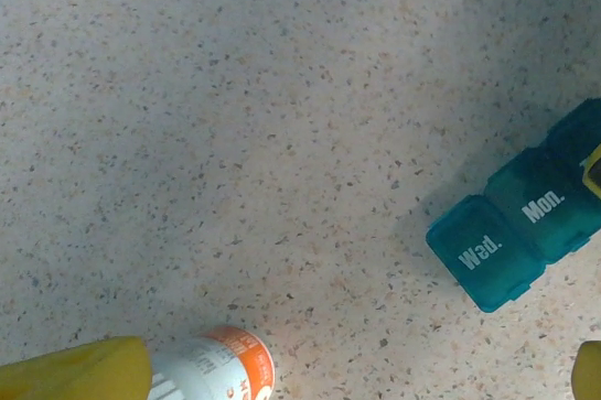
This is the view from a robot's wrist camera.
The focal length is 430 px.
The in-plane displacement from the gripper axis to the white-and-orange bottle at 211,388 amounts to 51 mm left and 52 mm down.
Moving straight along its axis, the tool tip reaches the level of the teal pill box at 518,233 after 73 mm.
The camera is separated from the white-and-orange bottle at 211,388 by 149 mm.
